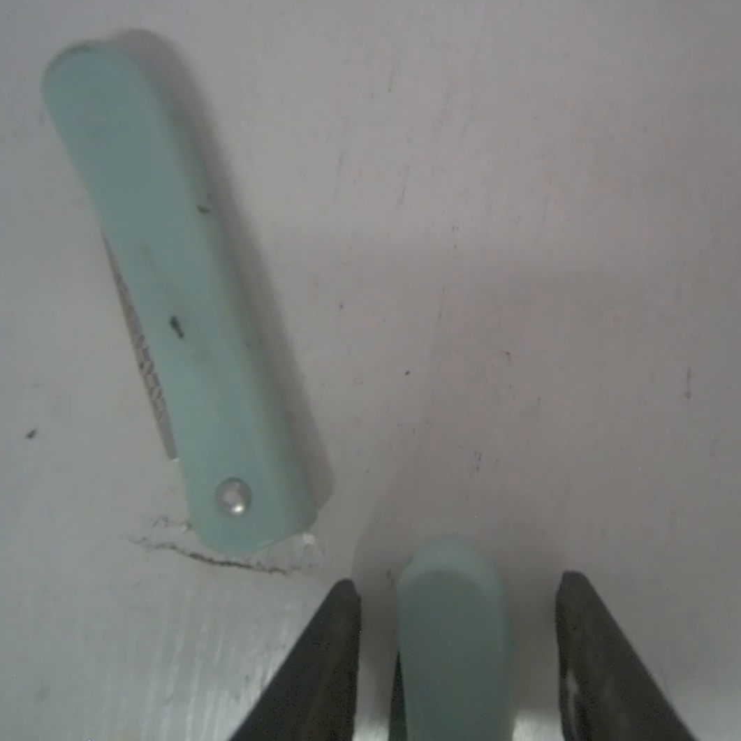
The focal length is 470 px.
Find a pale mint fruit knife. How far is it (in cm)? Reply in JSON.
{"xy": [124, 131], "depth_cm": 8.7}
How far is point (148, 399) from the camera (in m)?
0.096
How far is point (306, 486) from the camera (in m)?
0.093
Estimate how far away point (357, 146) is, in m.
0.097
